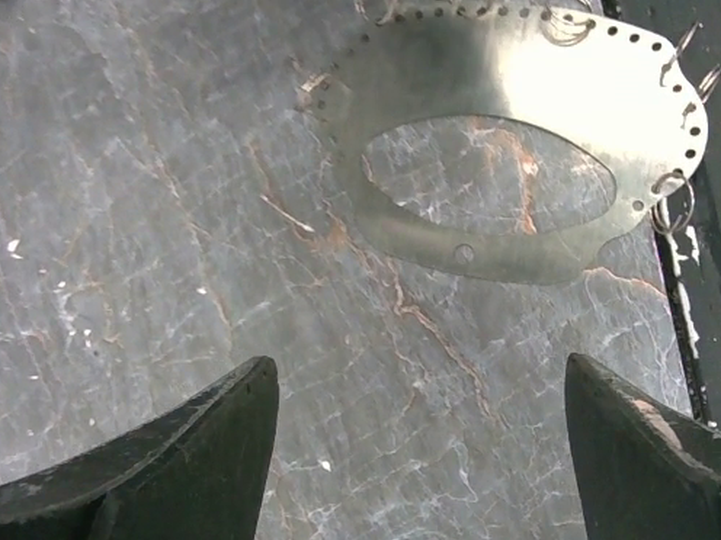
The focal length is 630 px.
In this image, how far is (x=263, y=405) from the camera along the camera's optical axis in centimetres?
13.7

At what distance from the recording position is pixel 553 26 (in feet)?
0.864

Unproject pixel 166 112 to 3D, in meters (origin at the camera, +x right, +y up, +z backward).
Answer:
(-0.099, 0.081, -0.338)

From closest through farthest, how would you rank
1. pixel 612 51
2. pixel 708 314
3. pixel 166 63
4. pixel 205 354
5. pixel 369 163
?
pixel 708 314
pixel 612 51
pixel 369 163
pixel 205 354
pixel 166 63

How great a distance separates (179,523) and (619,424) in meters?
0.071

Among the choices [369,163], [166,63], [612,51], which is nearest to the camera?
[612,51]

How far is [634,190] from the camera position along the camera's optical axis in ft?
0.804

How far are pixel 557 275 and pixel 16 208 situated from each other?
300 millimetres

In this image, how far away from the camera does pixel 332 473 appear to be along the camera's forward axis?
0.941 ft

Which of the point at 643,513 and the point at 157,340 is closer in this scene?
the point at 643,513

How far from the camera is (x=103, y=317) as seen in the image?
1.128 ft

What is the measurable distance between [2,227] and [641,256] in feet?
1.121

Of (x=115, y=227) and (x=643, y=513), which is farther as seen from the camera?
(x=115, y=227)

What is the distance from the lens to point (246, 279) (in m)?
0.312

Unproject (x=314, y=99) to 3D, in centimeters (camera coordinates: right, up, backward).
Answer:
(-2.1, 8.1, -30.5)

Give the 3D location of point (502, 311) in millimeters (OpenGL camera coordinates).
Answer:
(61, -18, -262)

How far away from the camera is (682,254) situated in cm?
23.6

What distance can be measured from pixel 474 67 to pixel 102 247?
0.214m

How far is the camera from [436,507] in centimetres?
26.7

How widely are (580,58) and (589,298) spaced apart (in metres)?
0.101

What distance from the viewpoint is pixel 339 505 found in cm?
28.4

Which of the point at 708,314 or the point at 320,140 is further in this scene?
the point at 320,140
